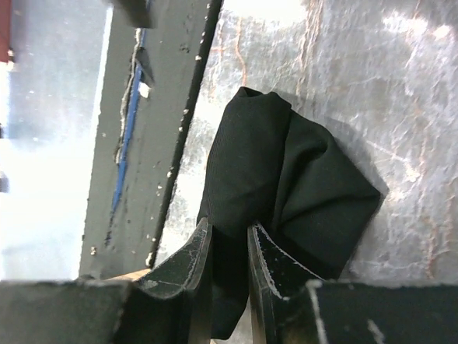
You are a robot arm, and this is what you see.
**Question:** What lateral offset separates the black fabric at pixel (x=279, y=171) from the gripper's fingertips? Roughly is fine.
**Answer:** right: 2 cm

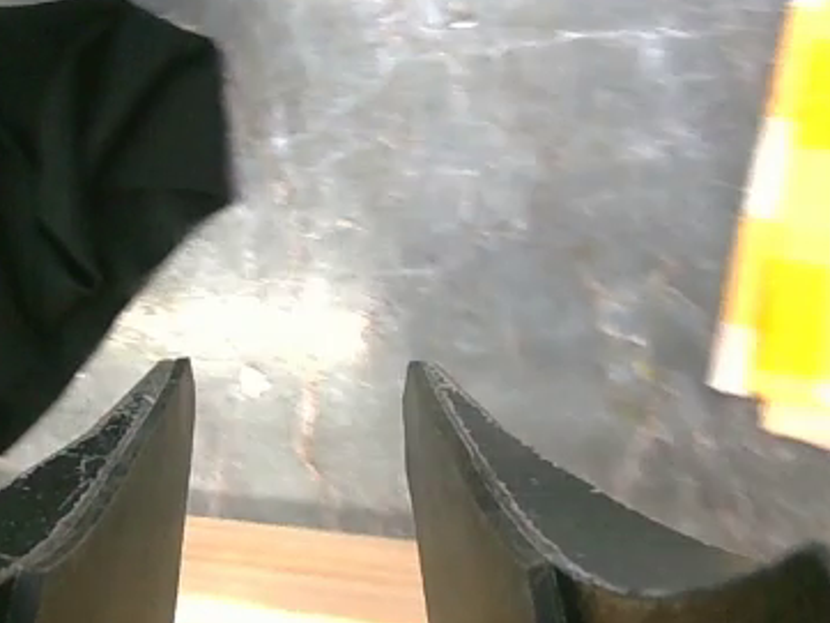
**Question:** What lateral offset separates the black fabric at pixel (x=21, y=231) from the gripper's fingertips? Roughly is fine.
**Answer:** left: 8 cm

